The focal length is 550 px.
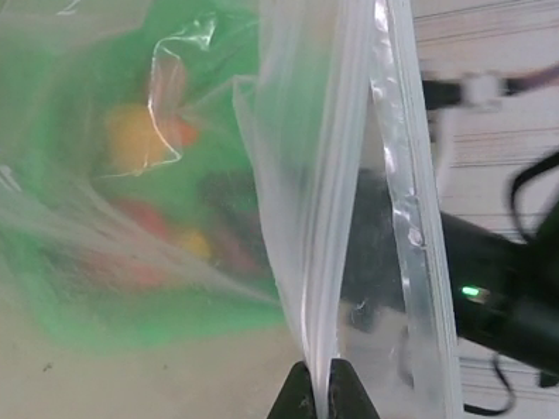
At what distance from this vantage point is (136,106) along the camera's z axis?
0.334 m

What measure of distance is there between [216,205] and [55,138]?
0.326 ft

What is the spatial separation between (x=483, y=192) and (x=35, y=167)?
64.5 cm

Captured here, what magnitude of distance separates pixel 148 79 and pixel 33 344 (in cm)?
16.8

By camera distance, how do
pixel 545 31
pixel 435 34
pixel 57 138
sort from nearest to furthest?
pixel 57 138
pixel 545 31
pixel 435 34

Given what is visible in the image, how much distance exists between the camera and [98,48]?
0.327 metres

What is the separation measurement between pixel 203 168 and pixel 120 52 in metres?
0.085

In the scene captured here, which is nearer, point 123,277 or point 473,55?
point 123,277

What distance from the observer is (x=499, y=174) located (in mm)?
781

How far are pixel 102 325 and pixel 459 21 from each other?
2.308 ft

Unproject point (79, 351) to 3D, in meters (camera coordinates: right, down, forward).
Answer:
(-0.117, 0.083, 0.330)

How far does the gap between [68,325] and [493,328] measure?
234mm

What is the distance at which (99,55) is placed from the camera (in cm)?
32.7

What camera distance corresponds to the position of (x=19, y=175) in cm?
31.5

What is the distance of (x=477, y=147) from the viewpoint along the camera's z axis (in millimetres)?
796

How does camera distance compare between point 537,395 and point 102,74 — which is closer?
point 102,74

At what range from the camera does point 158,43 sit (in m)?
0.332

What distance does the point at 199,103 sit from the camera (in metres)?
0.332

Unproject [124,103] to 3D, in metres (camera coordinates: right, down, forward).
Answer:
(-0.092, -0.063, 0.333)

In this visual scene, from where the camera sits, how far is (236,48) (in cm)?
32.9

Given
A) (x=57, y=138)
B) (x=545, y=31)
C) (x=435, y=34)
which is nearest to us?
(x=57, y=138)

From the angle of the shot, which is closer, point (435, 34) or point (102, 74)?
point (102, 74)

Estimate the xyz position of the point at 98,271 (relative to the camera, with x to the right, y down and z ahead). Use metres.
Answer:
(-0.105, 0.036, 0.327)
